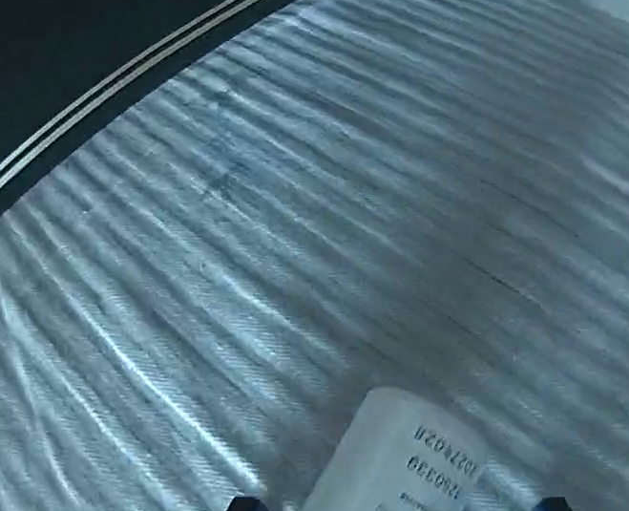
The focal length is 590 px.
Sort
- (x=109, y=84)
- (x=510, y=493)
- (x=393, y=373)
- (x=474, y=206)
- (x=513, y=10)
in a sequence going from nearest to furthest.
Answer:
(x=510, y=493) → (x=393, y=373) → (x=474, y=206) → (x=109, y=84) → (x=513, y=10)

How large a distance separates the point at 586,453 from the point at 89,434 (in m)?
0.122

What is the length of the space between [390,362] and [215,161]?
8.8 centimetres

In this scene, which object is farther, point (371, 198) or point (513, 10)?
point (513, 10)

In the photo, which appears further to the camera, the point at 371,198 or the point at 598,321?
the point at 371,198

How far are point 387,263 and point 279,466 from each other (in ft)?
0.195

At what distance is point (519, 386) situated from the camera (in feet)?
0.426

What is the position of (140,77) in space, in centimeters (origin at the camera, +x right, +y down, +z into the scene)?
(-6.4, -6.6, 20.2)

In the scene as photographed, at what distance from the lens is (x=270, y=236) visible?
16.4cm

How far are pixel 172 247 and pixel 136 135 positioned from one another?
0.055 meters

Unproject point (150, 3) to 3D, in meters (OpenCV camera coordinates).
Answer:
(-0.058, -0.088, 0.185)

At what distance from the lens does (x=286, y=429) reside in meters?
0.132

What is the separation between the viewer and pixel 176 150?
19.0cm

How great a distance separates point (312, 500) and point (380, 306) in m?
0.058

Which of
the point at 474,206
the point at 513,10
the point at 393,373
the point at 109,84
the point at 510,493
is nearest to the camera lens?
the point at 510,493

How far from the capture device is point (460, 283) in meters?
0.148

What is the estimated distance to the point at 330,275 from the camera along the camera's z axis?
0.154 meters

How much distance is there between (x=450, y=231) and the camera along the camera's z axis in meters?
0.157

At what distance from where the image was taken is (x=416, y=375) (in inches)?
5.31

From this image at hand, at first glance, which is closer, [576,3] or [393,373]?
[393,373]

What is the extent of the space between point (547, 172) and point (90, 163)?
5.88 inches

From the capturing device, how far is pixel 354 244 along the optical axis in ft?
0.521

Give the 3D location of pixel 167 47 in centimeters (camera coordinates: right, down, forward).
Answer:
(-5.5, -7.7, 20.2)
